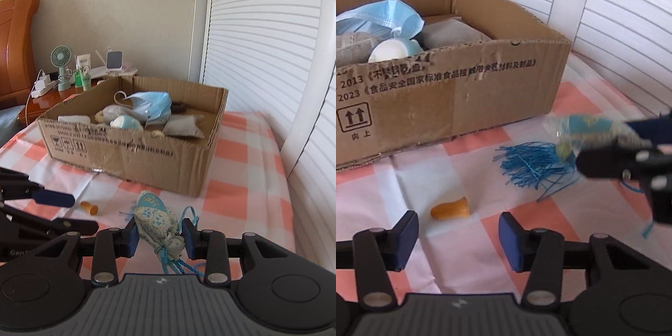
From where the picture was taken, the blue face mask at [384, 17] is about 25.0 cm away.
From where the picture was taken, the open cardboard box at [395, 110] is about 16.2 cm away.
From where the picture was taken, the orange foam earplug at [450, 211] is about 17.5 cm away.
From where the picture was taken, the surface at [504, 153] is about 21.8 cm away.
From where the picture was taken, the surface at [555, 65] is about 20.4 cm away.
